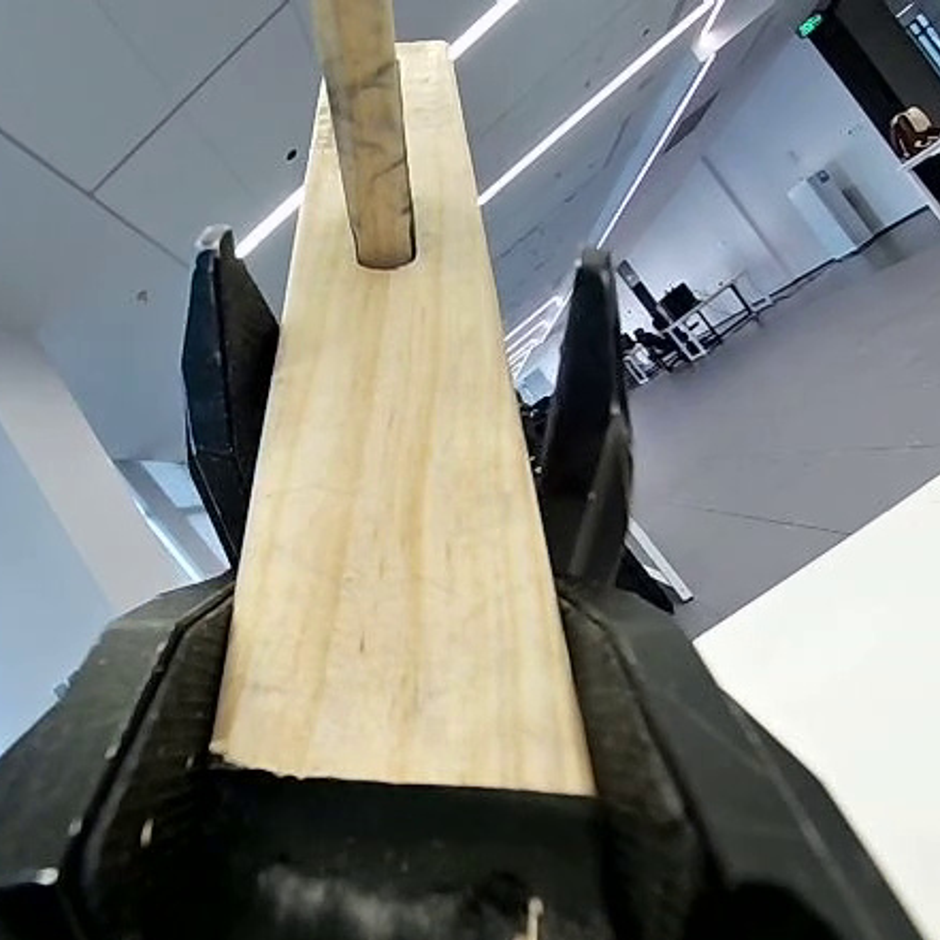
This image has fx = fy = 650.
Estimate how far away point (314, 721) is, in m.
0.07
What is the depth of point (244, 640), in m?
0.08
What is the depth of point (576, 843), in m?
0.06
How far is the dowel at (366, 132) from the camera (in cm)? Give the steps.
Actual size ≈ 1.1 cm
Endpoints: (336, 136), (404, 129)
Apparent size = sqrt((404 - 336)^2 + (136 - 129)^2) = 68 px
Distance = focal length * actual size / apparent size = 650 * 1.1 / 68 = 10.5 cm
